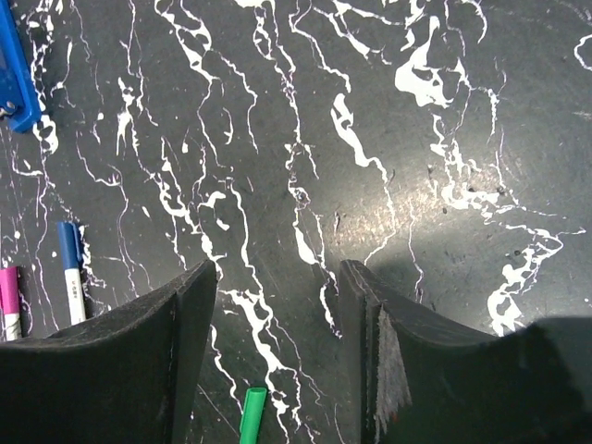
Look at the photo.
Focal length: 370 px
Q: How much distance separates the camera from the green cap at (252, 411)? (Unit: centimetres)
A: 24cm.
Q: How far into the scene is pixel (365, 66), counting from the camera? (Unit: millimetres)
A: 240mm.
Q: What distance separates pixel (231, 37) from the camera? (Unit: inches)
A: 11in.
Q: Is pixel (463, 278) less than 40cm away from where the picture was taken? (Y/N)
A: Y.
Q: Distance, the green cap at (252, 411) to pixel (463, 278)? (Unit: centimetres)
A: 16cm.
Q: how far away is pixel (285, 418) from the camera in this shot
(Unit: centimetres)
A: 25cm.
